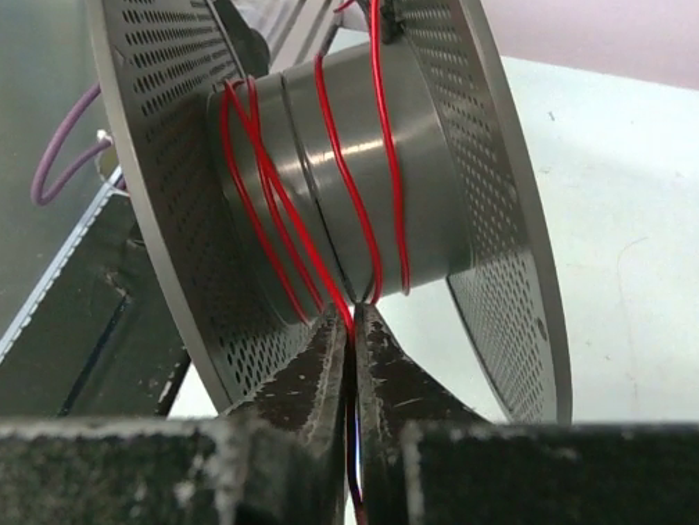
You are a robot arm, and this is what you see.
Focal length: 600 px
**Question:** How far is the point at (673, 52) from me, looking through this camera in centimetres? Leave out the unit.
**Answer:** 65.8

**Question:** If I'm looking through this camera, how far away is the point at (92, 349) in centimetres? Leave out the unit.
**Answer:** 41.9

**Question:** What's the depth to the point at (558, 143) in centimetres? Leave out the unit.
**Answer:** 56.7

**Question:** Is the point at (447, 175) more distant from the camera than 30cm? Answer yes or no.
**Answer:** no

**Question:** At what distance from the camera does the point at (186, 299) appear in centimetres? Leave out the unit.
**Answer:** 11.7

